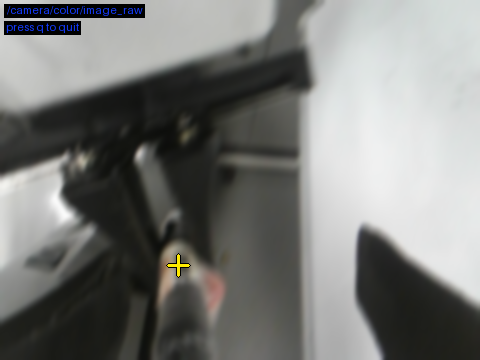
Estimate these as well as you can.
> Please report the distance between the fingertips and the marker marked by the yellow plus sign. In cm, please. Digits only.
4
